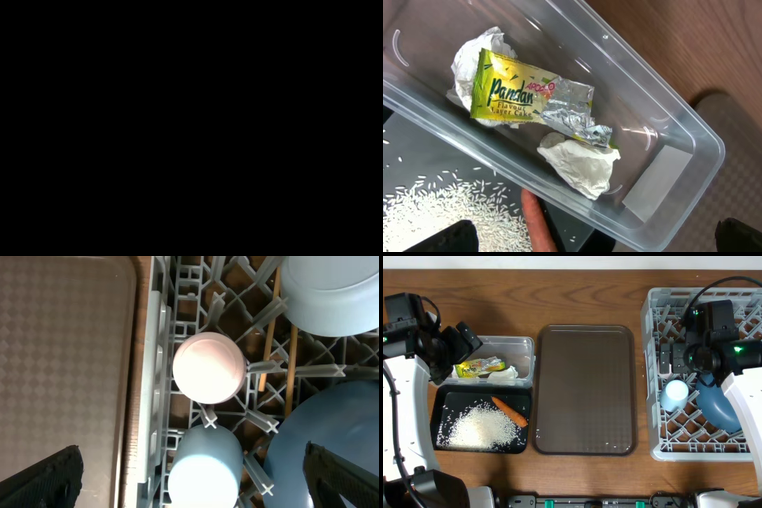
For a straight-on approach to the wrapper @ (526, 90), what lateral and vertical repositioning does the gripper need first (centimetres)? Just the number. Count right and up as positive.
(-6.1, +1.2)
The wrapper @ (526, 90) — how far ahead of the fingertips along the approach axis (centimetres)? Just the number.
15.8
